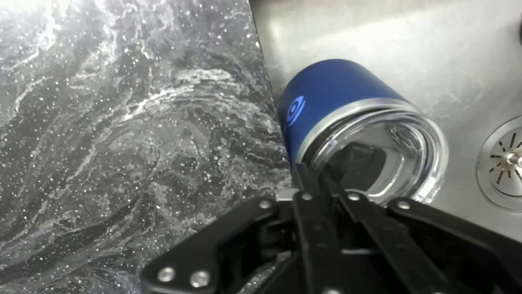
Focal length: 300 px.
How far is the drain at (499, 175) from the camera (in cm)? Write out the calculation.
True size: about 9.1 cm
Edges: (499, 128), (499, 205)
Size in the image = 205 - 128 = 77 px
Distance from the camera = focal length * true size / size in the image = 300 * 9.1 / 77 = 35.5 cm
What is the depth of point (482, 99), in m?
0.32
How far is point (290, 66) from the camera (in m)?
0.32
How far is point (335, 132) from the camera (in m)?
0.16
